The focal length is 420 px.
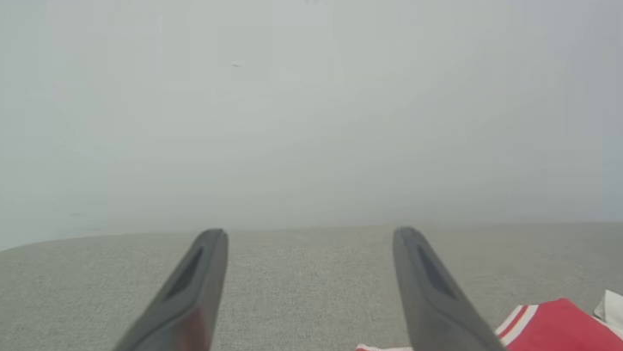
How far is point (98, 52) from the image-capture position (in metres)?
0.581

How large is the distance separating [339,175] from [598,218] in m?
0.493

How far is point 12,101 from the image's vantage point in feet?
1.958

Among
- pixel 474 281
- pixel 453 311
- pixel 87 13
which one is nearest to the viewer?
pixel 453 311

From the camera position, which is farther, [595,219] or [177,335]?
[595,219]

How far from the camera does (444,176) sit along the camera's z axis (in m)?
0.686

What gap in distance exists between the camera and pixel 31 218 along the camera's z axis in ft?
2.182

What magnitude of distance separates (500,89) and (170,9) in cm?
48.2

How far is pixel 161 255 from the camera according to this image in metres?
0.438

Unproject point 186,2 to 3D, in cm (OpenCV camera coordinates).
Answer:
(-16.2, -22.4, 56.8)

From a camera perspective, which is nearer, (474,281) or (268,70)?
(474,281)

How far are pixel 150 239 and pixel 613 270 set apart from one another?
19.39 inches

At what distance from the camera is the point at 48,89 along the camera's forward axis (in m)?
0.595

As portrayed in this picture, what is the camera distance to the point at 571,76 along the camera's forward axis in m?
0.641

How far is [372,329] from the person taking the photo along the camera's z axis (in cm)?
32.0

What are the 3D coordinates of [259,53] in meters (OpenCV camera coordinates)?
(-0.072, -0.166, 0.597)

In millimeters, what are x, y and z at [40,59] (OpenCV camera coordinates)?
(-361, -154, 579)

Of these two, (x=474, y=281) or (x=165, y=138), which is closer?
(x=474, y=281)

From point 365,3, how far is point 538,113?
322mm

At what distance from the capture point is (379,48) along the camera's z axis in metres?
0.605

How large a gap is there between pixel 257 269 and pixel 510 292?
0.236m

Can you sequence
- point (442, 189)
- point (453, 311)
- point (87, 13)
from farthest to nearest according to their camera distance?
point (442, 189), point (87, 13), point (453, 311)

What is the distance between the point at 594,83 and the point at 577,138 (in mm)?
91
